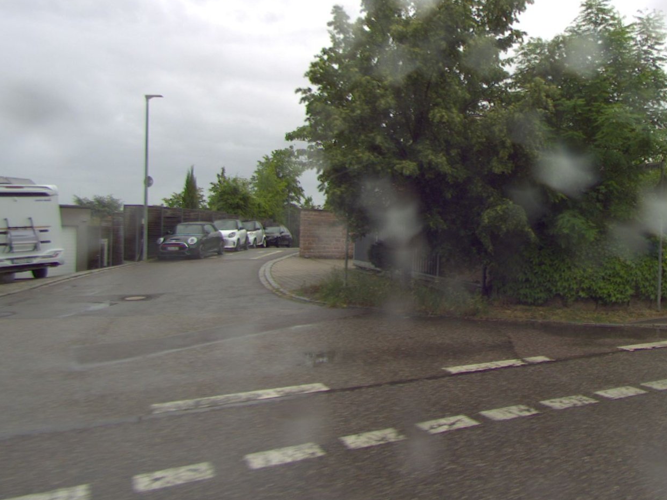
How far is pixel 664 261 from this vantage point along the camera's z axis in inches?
397

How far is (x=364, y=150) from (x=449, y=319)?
345cm

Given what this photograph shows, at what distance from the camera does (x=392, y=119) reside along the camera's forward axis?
9.66m

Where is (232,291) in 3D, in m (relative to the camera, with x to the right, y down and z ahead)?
(-2.11, 0.85, 11.78)

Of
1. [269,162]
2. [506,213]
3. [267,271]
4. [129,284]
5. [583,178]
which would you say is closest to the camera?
[506,213]

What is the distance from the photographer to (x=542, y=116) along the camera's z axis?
9910mm

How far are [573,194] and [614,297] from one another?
214 centimetres

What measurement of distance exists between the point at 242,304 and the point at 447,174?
174 inches

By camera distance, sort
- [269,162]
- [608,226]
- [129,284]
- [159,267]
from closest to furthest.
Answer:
[608,226] → [129,284] → [159,267] → [269,162]

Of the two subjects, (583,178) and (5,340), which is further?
(5,340)

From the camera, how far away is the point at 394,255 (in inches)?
435

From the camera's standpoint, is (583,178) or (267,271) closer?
(583,178)

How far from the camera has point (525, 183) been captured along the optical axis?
9.62 m

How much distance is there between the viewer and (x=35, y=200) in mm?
17529

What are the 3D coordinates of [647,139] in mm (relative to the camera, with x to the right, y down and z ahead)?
(6045, -2038, 9470)

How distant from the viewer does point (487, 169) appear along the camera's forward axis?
999cm

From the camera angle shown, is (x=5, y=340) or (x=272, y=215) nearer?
(x=5, y=340)

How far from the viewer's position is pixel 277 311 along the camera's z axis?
8.94 m

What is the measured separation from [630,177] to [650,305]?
8.59 feet

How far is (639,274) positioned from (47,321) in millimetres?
10394

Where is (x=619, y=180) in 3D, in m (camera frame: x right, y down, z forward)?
(6.47, -1.50, 11.26)

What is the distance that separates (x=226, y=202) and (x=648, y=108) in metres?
26.5

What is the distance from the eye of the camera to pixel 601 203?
10.7 m
